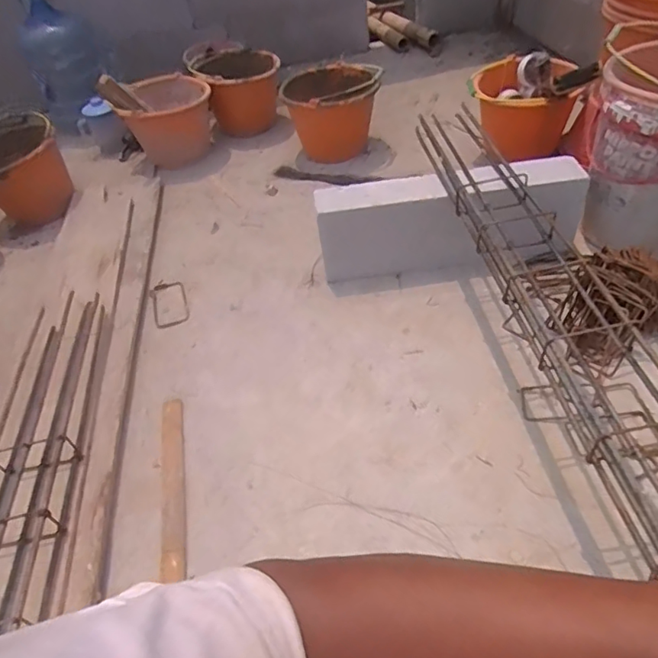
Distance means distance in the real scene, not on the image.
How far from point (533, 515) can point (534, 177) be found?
761mm

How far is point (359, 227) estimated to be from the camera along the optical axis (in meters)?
1.239

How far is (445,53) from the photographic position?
8.424 feet

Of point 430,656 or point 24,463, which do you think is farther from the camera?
point 24,463

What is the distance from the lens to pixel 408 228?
1.268 m

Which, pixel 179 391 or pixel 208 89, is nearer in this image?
pixel 179 391

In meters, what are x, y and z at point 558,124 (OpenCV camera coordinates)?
(0.723, -0.646, 1.653)

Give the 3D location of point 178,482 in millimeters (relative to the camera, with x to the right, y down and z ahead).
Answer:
(-289, 293, 1006)

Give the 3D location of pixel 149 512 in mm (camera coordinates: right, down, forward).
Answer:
(-336, 343, 981)

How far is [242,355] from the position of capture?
117.6 cm

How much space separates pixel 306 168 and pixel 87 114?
0.849m

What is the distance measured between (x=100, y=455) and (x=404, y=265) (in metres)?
0.819

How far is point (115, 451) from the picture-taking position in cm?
101.6

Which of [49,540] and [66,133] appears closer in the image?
[49,540]

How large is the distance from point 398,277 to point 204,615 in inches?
46.51

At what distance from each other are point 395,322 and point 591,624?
1004 millimetres

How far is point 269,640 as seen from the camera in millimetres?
224

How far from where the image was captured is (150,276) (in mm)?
1434

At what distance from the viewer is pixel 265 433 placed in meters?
1.043

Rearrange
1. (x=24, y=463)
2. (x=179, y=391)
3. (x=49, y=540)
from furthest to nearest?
(x=179, y=391) → (x=24, y=463) → (x=49, y=540)

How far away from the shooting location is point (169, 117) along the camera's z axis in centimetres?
185.3

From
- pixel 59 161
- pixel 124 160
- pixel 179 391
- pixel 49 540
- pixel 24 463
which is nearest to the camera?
pixel 49 540

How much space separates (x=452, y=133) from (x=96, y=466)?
5.142 ft
